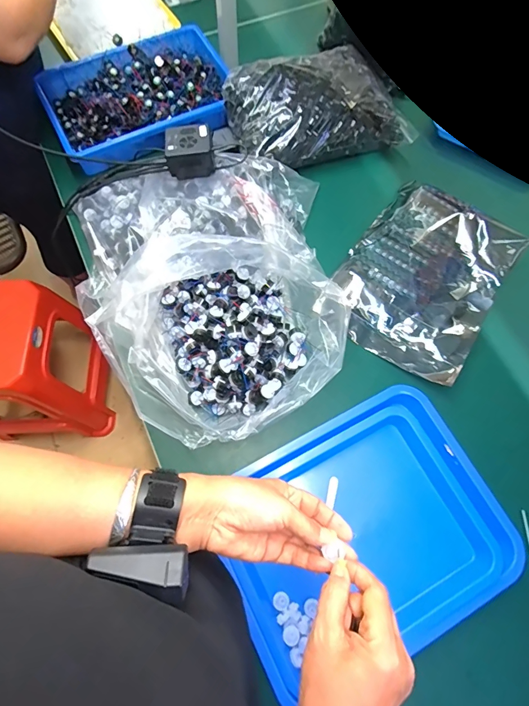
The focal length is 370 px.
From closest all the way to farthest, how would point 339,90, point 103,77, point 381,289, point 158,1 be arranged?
point 381,289
point 339,90
point 103,77
point 158,1

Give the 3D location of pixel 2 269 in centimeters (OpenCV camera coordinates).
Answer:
(-78.8, -25.0, 112.1)

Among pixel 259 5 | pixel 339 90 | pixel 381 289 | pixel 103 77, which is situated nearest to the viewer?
pixel 381 289

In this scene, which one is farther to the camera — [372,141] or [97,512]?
[372,141]

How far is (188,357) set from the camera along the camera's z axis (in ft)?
1.87

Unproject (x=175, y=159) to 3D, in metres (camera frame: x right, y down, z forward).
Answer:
(-0.148, -0.323, 0.621)

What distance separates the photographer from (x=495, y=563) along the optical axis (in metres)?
0.51

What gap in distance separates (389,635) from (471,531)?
0.34 meters

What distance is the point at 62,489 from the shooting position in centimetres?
27.1

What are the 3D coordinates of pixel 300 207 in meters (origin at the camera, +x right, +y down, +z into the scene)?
(0.068, -0.274, 0.703)

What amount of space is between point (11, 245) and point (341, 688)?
52.29 inches

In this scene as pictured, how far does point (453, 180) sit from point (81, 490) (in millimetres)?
906

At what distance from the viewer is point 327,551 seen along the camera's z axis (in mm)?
337

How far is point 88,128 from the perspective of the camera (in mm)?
766

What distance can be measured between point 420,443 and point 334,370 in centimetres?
17.5

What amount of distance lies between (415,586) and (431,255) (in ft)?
1.72

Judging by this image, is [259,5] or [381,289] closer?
[381,289]

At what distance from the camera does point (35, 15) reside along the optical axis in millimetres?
555

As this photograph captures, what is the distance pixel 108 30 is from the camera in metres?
0.85

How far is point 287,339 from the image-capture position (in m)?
0.61

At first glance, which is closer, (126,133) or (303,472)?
(303,472)

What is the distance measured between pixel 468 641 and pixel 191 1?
4.937 feet

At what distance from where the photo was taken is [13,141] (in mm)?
725
